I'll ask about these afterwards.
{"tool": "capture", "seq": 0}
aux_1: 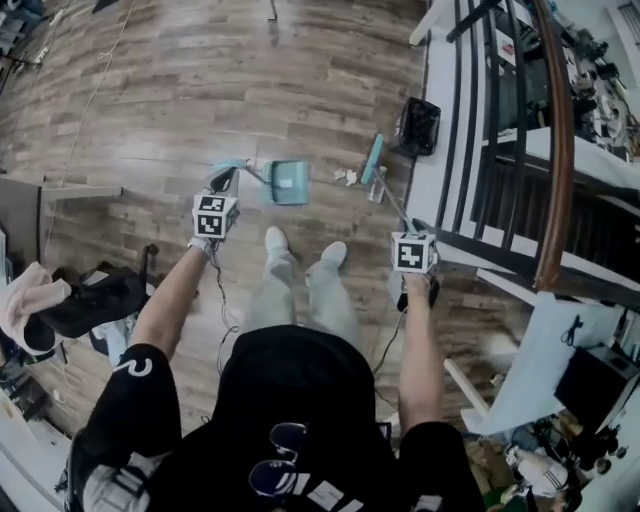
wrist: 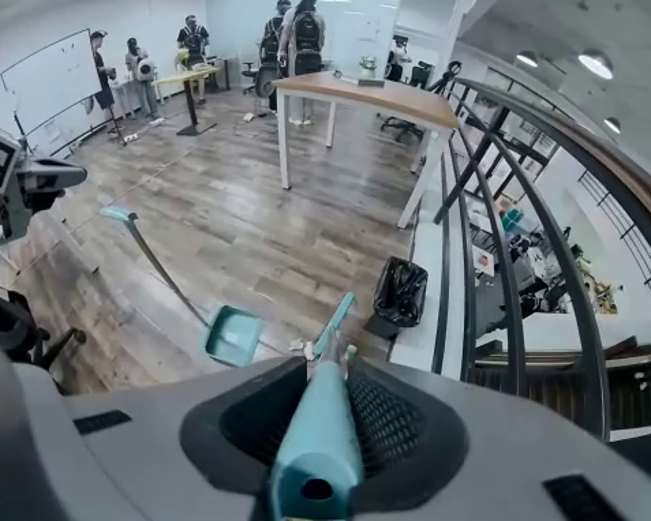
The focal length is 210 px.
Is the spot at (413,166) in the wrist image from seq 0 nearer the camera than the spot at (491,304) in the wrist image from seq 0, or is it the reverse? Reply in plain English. Between the spot at (413,166) in the wrist image from seq 0 and the spot at (491,304) in the wrist image from seq 0, the one closer to the camera is the spot at (413,166) in the wrist image from seq 0.
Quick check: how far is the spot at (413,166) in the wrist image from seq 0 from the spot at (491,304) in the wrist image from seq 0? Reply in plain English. The actual distance between the spot at (413,166) in the wrist image from seq 0 and the spot at (491,304) in the wrist image from seq 0 is close to 2.60 m.
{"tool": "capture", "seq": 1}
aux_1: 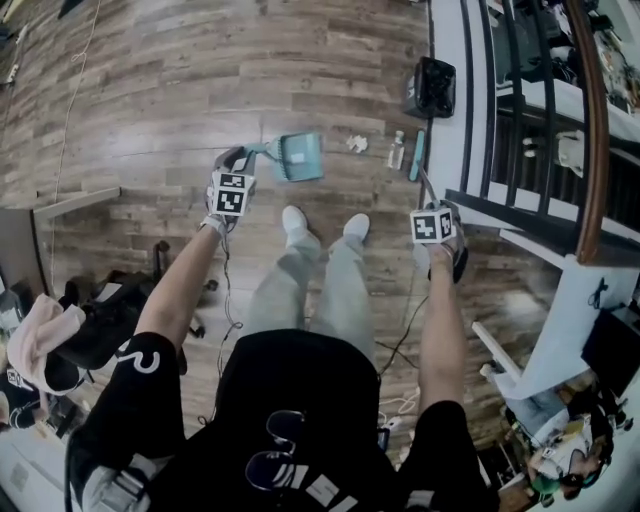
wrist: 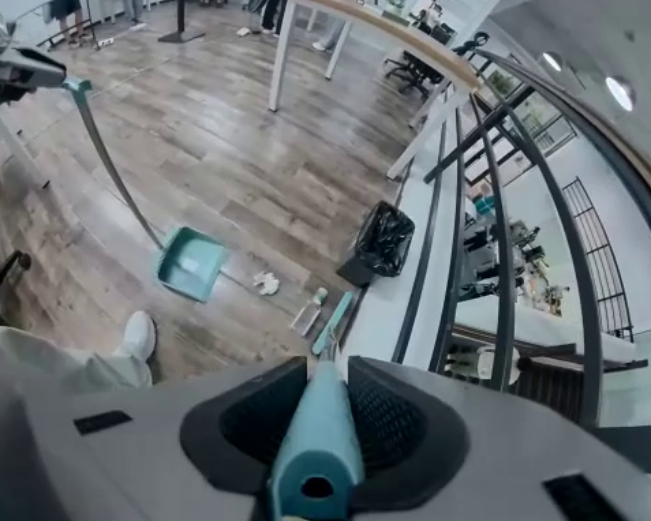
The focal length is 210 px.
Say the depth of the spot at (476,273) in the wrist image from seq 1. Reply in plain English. The range from the camera to the spot at (476,273) in the wrist image from seq 1 is 4.88 m.
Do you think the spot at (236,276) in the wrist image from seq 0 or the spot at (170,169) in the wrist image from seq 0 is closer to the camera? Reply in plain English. Depth-wise, of the spot at (236,276) in the wrist image from seq 0 and the spot at (170,169) in the wrist image from seq 0, the nearer is the spot at (236,276) in the wrist image from seq 0.
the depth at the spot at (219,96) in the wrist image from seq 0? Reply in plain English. The scene depth at the spot at (219,96) in the wrist image from seq 0 is 3.19 m.
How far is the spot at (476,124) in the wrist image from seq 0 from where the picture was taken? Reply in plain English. The distance between the camera and the spot at (476,124) in the wrist image from seq 0 comes out to 4.85 m.
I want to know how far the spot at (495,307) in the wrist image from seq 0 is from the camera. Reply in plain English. The estimated depth of the spot at (495,307) in the wrist image from seq 0 from the camera is 2.71 m.
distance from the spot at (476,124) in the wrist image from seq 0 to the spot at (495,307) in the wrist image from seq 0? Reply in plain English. The spot at (476,124) in the wrist image from seq 0 and the spot at (495,307) in the wrist image from seq 0 are 5.79 m apart.
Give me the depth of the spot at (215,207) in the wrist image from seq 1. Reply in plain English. From the lens, the spot at (215,207) in the wrist image from seq 1 is about 0.85 m away.
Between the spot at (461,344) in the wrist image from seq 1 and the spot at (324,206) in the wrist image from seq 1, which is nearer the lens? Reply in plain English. Weighing the spot at (324,206) in the wrist image from seq 1 against the spot at (461,344) in the wrist image from seq 1 for camera distance, the nearer is the spot at (324,206) in the wrist image from seq 1.
